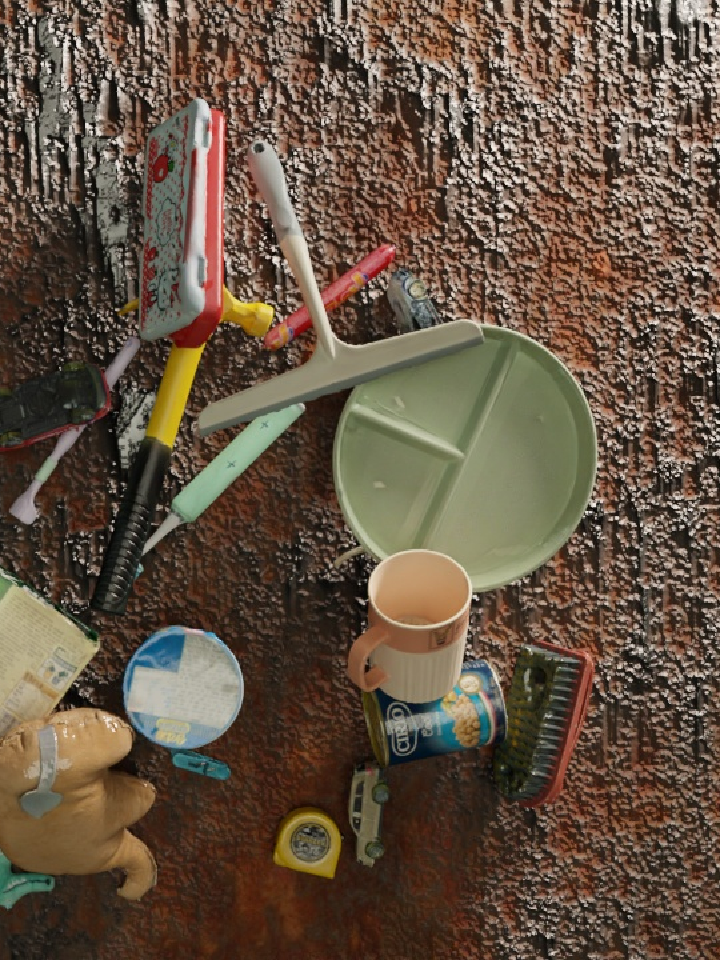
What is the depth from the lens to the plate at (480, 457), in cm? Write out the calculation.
Edge pixels: (331, 459), (597, 457)
True size across the view ≈ 22.7 cm
Apparent size = √((597 − 331)² + (459 − 457)²) = 266 px
Focal length ≈ 1220 px
Depth = focal length × true size / apparent size = 1220 × 22.7 / 266 = 104.1 cm
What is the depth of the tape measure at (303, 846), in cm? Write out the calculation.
Edge pixels: (316, 808), (301, 872)
True size across the view ≈ 5.8 cm
Apparent size = √((316 − 301)² + (872 − 808)²) = 66 px
Depth = focal length × true size / apparent size = 1220 × 5.8 / 66 = 107.2 cm
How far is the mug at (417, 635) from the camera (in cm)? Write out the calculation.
Edge pixels: (409, 550), (409, 703)
True size across the view ≈ 12.7 cm
Apparent size = 703 − 550 = 153 px
Depth = focal length × true size / apparent size = 1220 × 12.7 / 153 = 101.3 cm
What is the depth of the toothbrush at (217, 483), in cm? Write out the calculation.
Edge pixels: (143, 556), (296, 403)
True size across the view ≈ 19.0 cm
Apparent size = √((296 − 143)² + (556 − 403)²) = 216 px
Depth = focal length × true size / apparent size = 1220 × 19.0 / 216 = 107.3 cm
